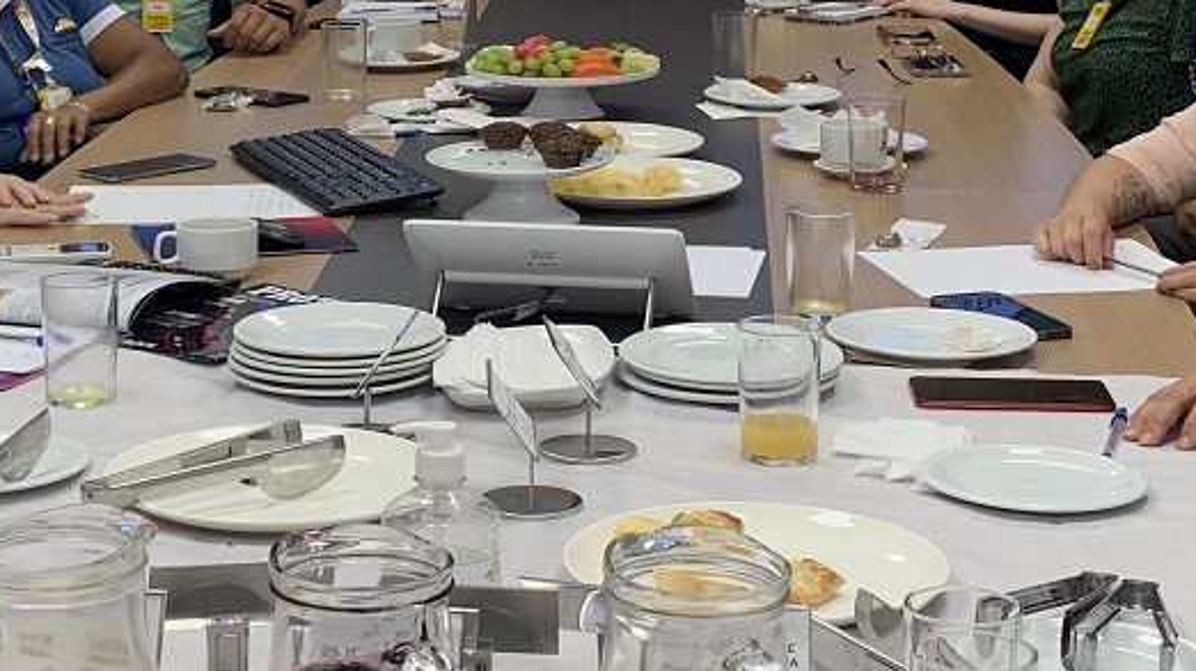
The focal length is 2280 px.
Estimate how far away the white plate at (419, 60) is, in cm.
438.7
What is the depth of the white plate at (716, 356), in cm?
213.7
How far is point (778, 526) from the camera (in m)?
1.67
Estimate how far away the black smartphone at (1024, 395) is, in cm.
208.8
